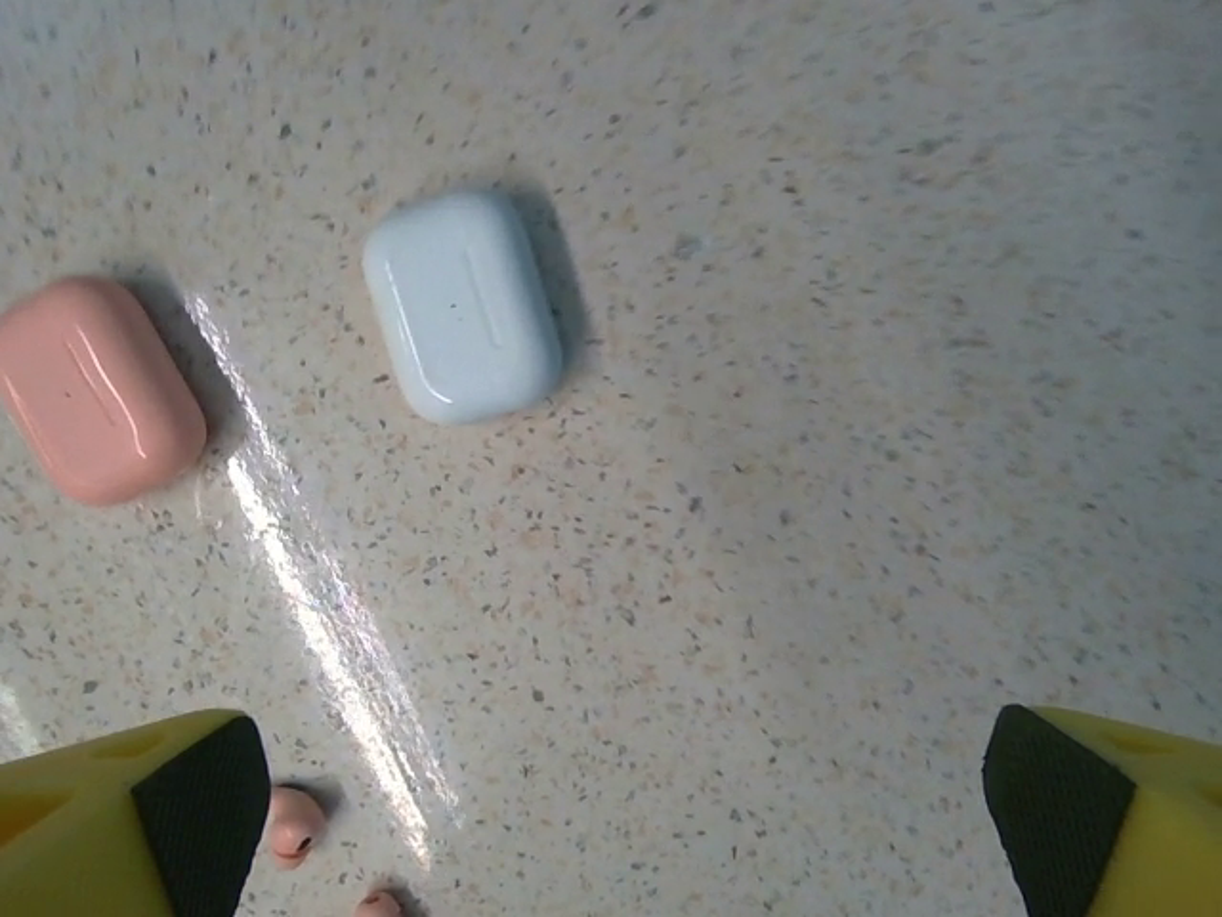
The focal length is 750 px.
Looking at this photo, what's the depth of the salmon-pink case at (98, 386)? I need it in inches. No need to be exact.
8 inches

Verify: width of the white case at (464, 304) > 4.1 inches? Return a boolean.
False

